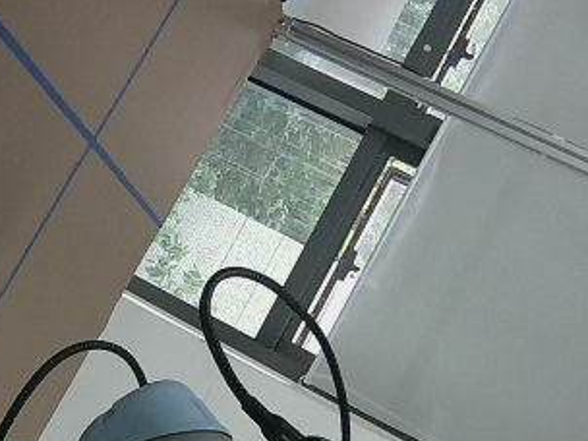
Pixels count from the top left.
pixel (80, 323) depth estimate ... 4.2 ft
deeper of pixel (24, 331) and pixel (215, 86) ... Pixel (215, 86)
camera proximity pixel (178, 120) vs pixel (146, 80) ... Pixel (146, 80)
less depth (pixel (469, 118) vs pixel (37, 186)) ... Pixel (37, 186)
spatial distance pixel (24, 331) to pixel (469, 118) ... 2.5 ft
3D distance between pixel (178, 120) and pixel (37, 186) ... 1.1 ft
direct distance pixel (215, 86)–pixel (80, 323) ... 1.3 ft
